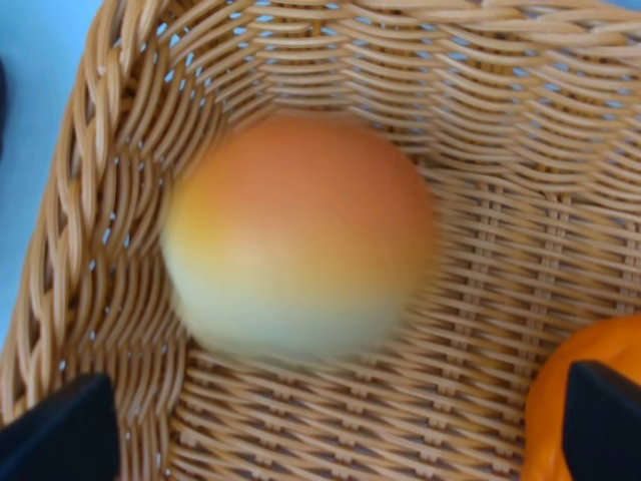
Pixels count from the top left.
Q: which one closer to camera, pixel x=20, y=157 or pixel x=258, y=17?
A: pixel x=258, y=17
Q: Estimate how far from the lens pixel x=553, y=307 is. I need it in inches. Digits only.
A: 8.2
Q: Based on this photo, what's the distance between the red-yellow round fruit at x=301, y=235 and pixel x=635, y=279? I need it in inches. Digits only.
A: 5.0
